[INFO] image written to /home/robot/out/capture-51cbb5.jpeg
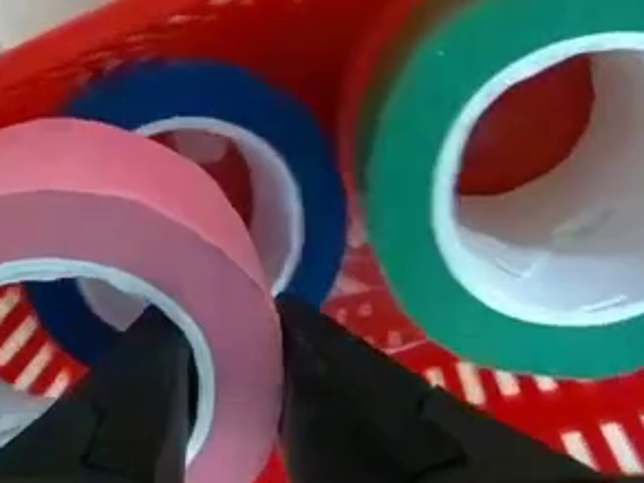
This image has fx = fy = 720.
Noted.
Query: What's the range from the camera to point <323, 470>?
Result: The depth is 0.085 m.
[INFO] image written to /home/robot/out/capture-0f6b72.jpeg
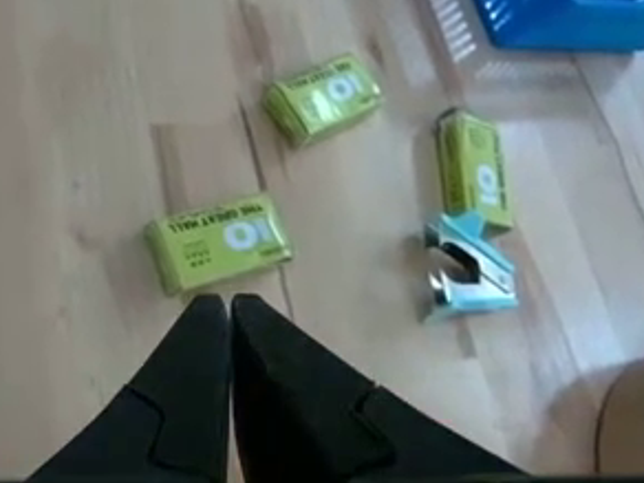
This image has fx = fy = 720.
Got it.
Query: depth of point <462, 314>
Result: Somewhere near 0.333 m.
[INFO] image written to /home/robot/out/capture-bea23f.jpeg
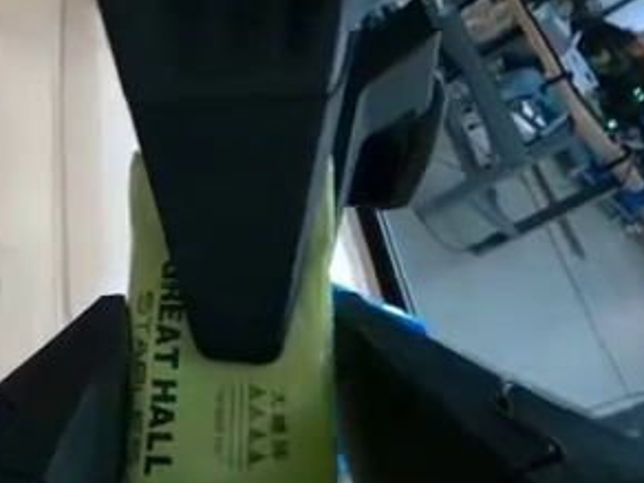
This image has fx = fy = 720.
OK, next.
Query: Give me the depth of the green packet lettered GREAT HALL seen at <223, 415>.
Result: Estimated at 0.093 m.
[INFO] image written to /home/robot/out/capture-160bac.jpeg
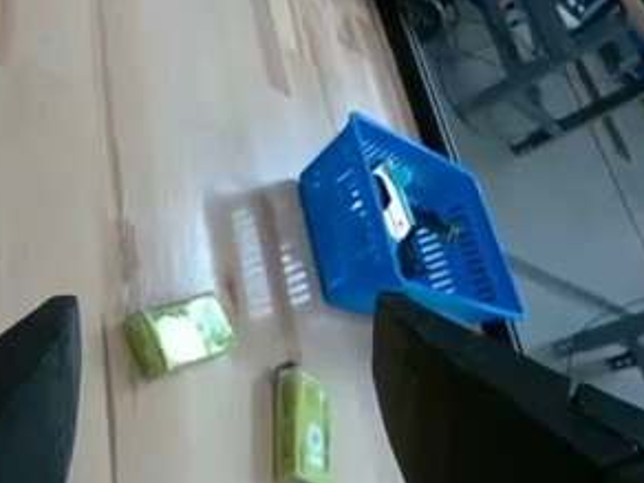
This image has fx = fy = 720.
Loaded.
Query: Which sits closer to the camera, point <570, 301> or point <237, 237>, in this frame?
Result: Point <237, 237> is closest.
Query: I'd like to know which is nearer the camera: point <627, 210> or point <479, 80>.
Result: Point <479, 80>, by the look of it.
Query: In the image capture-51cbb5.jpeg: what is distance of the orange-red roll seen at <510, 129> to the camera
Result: Approximately 0.157 m.
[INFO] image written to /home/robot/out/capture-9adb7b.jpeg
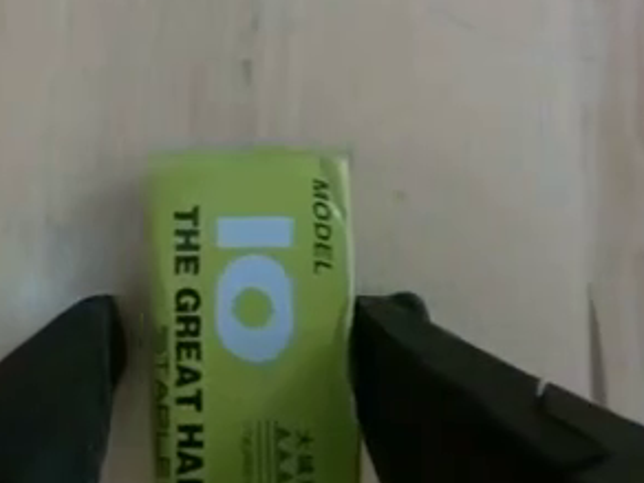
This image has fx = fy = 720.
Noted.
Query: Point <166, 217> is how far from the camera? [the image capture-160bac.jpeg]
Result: I'd estimate 0.354 m.
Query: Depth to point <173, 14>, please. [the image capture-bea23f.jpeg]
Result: Estimated at 0.082 m.
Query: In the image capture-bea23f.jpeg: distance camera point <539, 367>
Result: Approximately 3.694 m.
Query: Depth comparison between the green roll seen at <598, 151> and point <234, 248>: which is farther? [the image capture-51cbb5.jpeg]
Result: Probably the green roll seen at <598, 151>.
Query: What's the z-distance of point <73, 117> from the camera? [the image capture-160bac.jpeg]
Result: Roughly 0.330 m.
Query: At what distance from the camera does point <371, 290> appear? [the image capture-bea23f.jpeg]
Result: Looks like 0.648 m.
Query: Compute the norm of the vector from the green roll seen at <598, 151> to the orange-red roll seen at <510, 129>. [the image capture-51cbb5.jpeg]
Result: I get 0.017 m.
